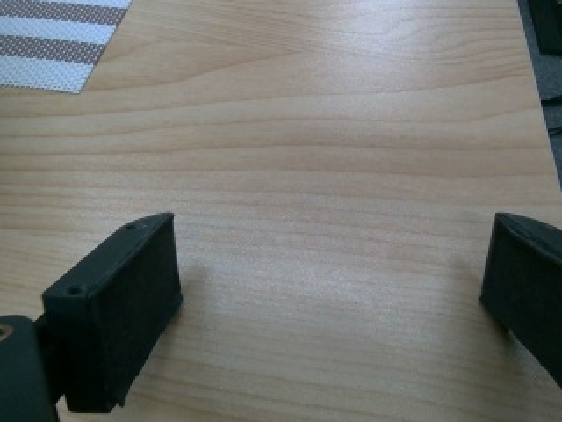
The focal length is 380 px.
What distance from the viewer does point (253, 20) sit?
157 millimetres

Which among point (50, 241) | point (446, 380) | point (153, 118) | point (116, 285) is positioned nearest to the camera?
point (116, 285)

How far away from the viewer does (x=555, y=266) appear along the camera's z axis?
0.214 feet

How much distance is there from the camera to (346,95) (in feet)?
0.444

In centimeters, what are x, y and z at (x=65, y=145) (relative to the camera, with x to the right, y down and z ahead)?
(-7.1, -2.2, 13.0)

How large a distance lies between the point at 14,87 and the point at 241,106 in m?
0.085

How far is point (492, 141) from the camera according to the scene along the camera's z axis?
0.123 m

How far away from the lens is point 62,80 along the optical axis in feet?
0.472

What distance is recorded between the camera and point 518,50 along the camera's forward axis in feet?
0.470

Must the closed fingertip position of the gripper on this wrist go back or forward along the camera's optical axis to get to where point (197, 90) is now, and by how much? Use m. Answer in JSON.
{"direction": "forward", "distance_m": 0.028}

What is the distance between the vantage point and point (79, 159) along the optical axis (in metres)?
0.127

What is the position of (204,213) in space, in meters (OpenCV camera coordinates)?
(-0.023, 0.001, 0.116)

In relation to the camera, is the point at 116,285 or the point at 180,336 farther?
the point at 180,336

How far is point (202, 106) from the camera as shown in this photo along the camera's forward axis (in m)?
0.136

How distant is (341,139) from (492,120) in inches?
2.10

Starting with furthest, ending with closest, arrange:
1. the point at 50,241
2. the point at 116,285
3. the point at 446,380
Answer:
the point at 50,241 > the point at 446,380 > the point at 116,285

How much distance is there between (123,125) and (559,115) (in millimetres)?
1303

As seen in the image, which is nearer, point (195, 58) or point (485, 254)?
point (485, 254)

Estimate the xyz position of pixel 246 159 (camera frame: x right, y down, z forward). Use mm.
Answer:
(-11, -17, 124)

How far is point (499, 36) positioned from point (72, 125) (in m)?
0.164

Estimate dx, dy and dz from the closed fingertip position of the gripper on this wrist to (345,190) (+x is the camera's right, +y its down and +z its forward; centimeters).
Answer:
(0.5, -1.3, 0.5)

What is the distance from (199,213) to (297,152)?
3.7 cm

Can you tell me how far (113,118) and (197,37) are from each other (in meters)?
0.048

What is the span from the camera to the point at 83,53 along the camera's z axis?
15.1 centimetres

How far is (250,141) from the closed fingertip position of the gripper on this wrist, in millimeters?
41

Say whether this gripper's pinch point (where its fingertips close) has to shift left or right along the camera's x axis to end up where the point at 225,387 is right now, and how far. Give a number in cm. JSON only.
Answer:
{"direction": "left", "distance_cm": 2.8}
